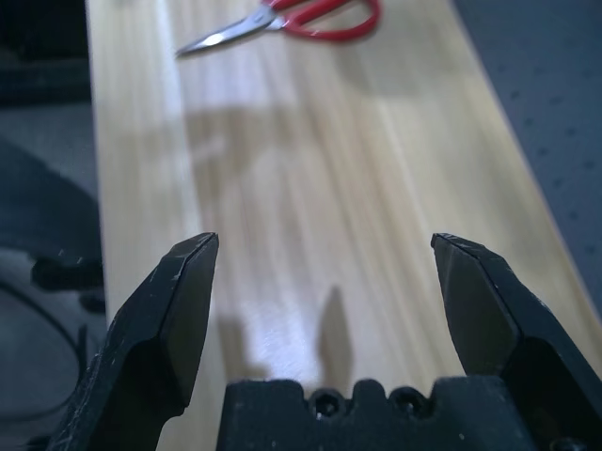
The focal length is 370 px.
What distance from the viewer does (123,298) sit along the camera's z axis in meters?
0.192

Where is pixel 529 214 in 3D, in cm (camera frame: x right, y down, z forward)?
(15.8, -0.6, 25.1)

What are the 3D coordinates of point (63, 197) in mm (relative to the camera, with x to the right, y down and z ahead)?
(-214, -24, 339)

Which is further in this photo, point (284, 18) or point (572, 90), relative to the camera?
point (284, 18)

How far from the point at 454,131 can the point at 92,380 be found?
0.270m

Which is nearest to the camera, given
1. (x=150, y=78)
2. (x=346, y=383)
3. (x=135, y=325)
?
(x=135, y=325)

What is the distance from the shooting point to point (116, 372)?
68 mm

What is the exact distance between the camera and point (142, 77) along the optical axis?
243mm

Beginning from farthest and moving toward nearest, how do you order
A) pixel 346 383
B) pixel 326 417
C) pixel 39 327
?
1. pixel 39 327
2. pixel 346 383
3. pixel 326 417

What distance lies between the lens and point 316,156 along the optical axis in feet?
0.799

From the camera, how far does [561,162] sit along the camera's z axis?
24.2 cm

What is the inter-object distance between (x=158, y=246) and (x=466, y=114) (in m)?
0.235

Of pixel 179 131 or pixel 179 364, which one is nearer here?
pixel 179 364

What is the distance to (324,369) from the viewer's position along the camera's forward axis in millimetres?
196

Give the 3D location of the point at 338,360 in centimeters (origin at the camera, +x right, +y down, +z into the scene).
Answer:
(2.2, 7.3, 19.9)

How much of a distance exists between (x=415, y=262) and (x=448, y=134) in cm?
10.4

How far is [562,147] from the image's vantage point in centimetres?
24.0

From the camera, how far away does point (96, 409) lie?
0.062m

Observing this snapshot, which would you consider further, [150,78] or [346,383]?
[150,78]

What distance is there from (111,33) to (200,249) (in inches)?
8.72

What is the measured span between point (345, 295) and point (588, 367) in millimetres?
146

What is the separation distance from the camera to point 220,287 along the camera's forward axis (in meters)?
0.203

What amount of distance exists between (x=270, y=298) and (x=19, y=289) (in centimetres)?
73.4
